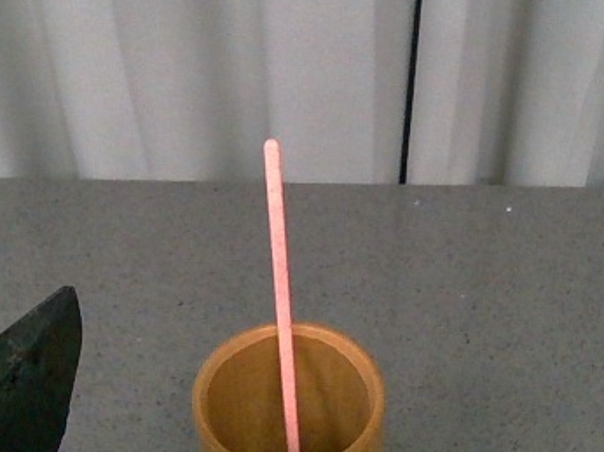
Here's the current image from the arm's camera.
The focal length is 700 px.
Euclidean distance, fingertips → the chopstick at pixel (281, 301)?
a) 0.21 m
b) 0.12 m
a
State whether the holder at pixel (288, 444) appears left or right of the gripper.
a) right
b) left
b
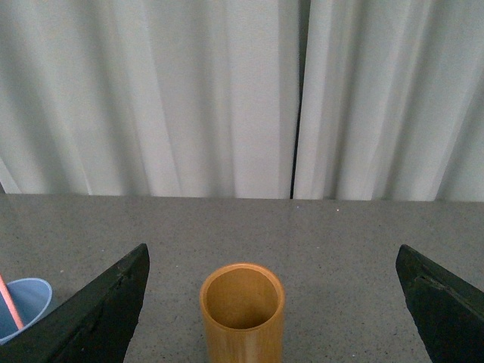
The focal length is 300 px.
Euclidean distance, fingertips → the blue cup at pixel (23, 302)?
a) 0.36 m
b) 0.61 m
a
